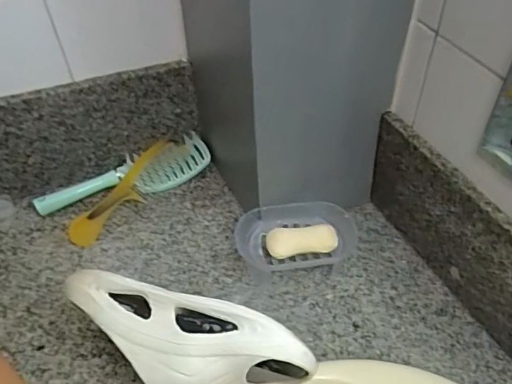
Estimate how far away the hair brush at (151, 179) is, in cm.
70.2
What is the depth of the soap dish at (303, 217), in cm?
62.8
